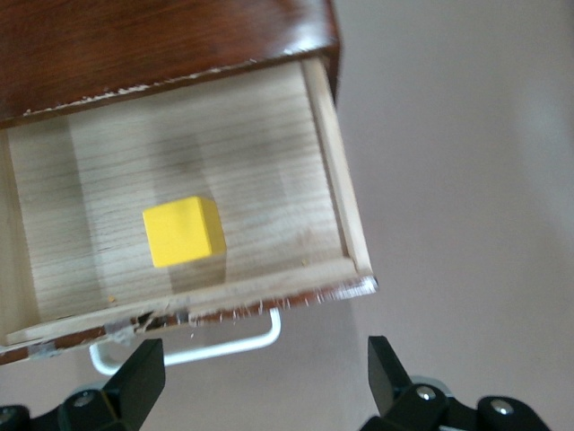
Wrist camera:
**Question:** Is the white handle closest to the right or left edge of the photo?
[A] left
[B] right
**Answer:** [A]

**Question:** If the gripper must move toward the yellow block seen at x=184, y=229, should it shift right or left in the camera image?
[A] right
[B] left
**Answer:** [B]

